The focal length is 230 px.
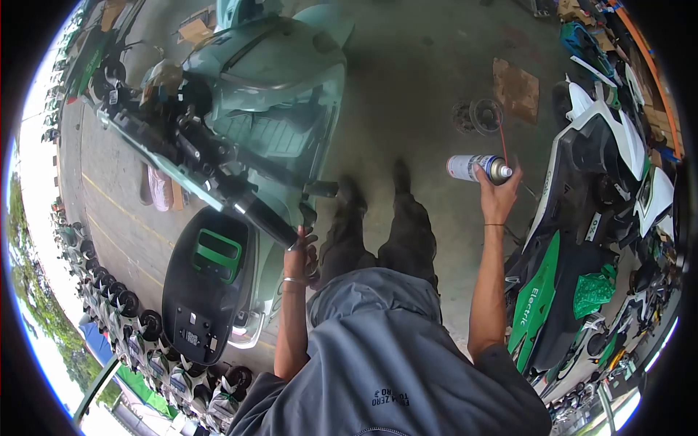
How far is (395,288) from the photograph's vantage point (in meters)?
0.478

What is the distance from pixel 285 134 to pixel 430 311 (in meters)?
0.644

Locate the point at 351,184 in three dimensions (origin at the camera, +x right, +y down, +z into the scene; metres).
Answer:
(0.011, -0.184, 1.290)

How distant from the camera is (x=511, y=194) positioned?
0.350 meters

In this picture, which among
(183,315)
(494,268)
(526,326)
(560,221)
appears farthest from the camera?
(560,221)

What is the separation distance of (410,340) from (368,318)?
0.090 metres

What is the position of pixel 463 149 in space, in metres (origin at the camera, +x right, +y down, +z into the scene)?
(0.674, -0.396, 1.165)

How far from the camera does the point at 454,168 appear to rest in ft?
1.732

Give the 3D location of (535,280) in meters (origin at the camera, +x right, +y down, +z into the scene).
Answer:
(0.902, 0.312, 0.774)

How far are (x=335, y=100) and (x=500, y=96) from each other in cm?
105.7

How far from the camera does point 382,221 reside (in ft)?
4.574

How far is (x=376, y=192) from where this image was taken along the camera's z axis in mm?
1294

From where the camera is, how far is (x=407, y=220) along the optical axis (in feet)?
2.484

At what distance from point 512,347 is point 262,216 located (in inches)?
48.99

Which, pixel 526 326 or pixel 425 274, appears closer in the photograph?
pixel 425 274

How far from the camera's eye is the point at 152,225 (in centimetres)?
166.9

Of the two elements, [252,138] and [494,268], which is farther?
[252,138]

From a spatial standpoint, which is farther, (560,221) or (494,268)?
(560,221)

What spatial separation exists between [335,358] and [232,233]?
51.3 centimetres

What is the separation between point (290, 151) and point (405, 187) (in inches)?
31.08

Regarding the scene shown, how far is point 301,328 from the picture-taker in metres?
0.437

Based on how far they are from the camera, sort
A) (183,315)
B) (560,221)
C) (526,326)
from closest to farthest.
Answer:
1. (183,315)
2. (526,326)
3. (560,221)

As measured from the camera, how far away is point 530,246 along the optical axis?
2.883 feet
